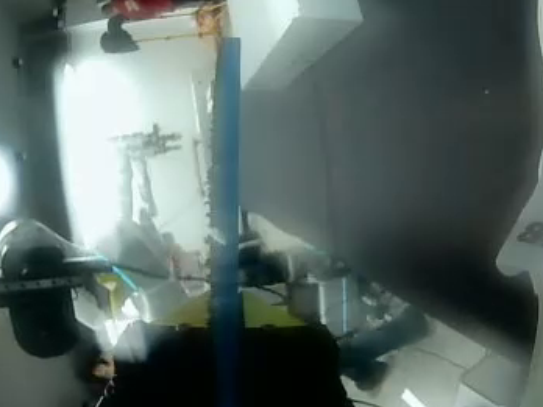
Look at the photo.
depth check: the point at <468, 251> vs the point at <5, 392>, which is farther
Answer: It's the point at <5, 392>.
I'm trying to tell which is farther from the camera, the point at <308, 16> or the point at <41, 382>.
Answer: The point at <41, 382> is the farther one.
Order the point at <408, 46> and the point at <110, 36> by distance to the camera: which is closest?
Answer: That's the point at <408, 46>.
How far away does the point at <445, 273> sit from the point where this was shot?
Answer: I'd estimate 34.9 cm.
